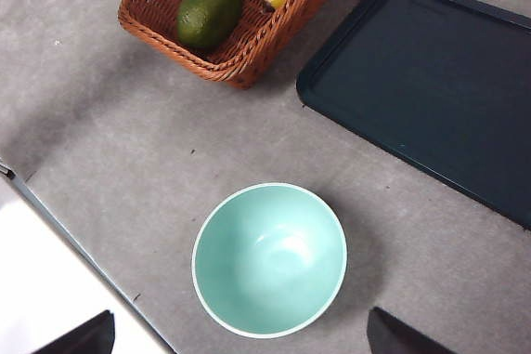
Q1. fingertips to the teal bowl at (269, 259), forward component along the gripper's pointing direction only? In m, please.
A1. That'd be 0.22 m.

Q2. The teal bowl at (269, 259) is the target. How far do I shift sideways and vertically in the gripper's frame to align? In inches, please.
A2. Move the gripper 1 in right and 4 in down.

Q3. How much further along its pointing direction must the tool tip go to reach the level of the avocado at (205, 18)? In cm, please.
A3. 36 cm along the approach axis.

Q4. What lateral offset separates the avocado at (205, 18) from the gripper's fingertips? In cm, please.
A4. That's 4 cm left.

